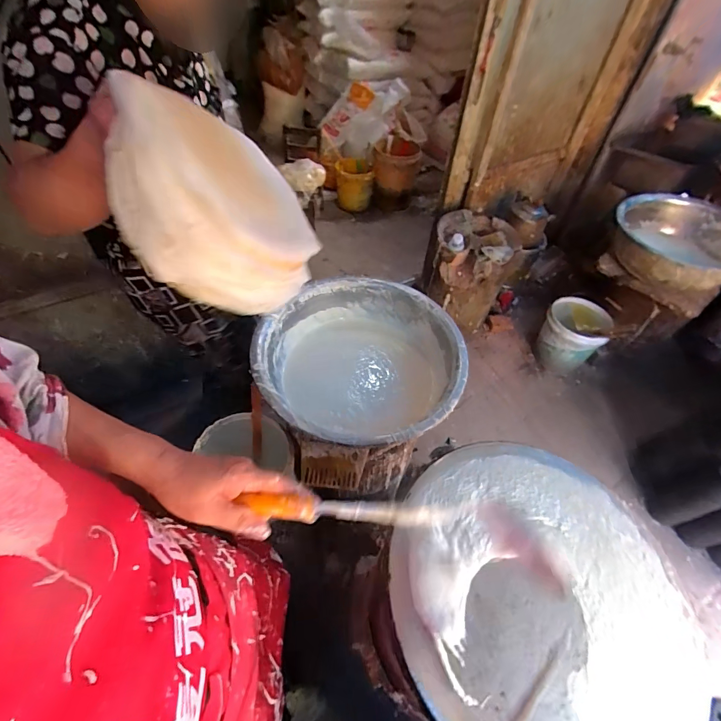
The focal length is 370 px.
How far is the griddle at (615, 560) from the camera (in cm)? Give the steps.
Edge pixels: (390, 581), (720, 581)
Actual size ≈ 40.4 cm
Apparent size = 720 − 390 = 330 px
Distance = focal length × actual size / apparent size = 370 × 40.4 / 330 = 45.3 cm
